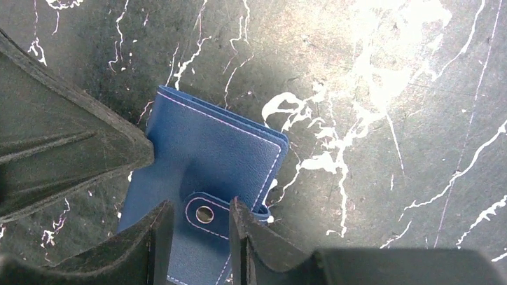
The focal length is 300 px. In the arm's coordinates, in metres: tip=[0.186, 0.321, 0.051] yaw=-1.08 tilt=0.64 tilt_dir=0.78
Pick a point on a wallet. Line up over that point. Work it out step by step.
Wallet: pixel (220, 152)
Going straight down, the gripper lands at: (205, 197)
Gap right in the picture ~ 0.007 m
Gap up in the picture ~ 0.024 m
Picture right, in the arm's axes = (cos(yaw), sin(yaw)) = (cos(-1.08), sin(-1.08)) = (0.471, -0.882)
Picture up, in the arm's axes = (-sin(yaw), cos(yaw)) = (0.882, 0.471)
Move = gap right * picture right + gap up * picture up = 0.007 * (0.471, -0.882) + 0.024 * (0.882, 0.471) = (0.024, 0.005) m
New position = tip + move = (0.186, 0.321) + (0.024, 0.005) = (0.210, 0.326) m
Length of the move = sqrt(0.024**2 + 0.005**2) = 0.025 m
Lined up to begin with (within 0.02 m)? 0.025 >= 0.02, so no
